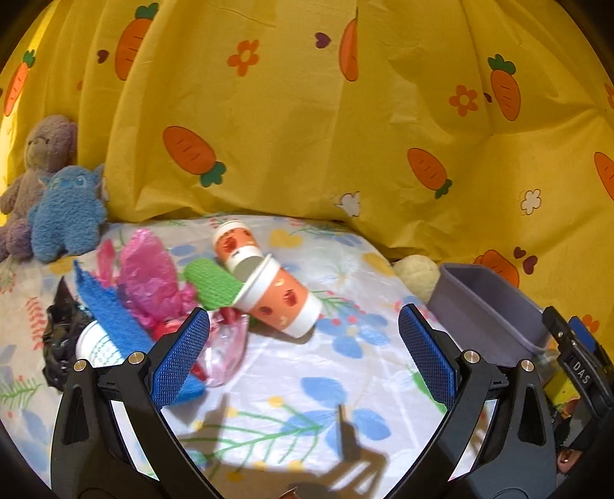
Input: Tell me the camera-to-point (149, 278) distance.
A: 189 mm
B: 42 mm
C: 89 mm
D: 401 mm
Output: A: 189 mm
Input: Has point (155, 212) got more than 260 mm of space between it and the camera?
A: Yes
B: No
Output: A: Yes
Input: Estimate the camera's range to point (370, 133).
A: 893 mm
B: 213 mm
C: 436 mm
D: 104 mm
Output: C: 436 mm
